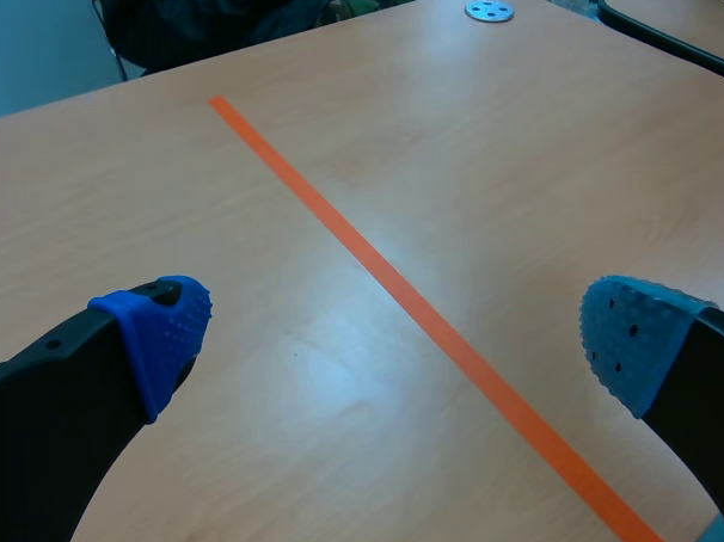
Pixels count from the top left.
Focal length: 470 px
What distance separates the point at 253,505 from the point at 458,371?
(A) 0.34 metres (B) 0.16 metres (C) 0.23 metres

(B) 0.16 metres

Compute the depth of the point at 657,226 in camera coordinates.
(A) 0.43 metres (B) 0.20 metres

(A) 0.43 metres

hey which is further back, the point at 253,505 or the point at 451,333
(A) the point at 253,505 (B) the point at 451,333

(B) the point at 451,333

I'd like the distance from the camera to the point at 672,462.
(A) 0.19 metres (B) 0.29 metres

(B) 0.29 metres

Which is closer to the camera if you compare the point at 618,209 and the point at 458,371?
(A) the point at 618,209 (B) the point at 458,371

(B) the point at 458,371

